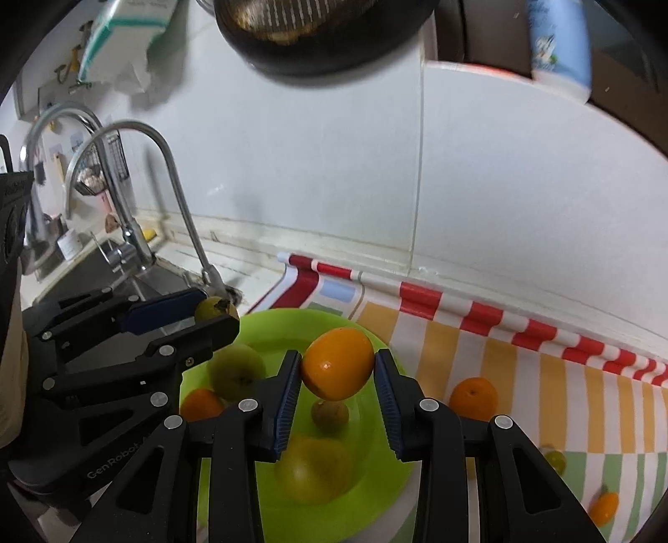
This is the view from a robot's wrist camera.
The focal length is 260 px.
The camera is separated from the spot at (550, 211) by 15.6 cm.
The z-distance from the camera to the spot at (175, 399) is 7.6 cm.
The image puts the spot at (323, 428) at a depth of 17.5 cm.
Comparing the spot at (294, 95) with the spot at (380, 364), the object at greater depth is the spot at (294, 95).
The distance separating the spot at (550, 211) and the spot at (323, 428) is roughly 25.8 cm.
Checking the spot at (177, 149) against the spot at (371, 234), the farther from the camera turns out to be the spot at (177, 149).
Measured point to point, the spot at (294, 95) and the spot at (371, 234) are 16.6 cm apart.
distance from the spot at (175, 399) to the spot at (380, 364) is roughly 8.5 cm
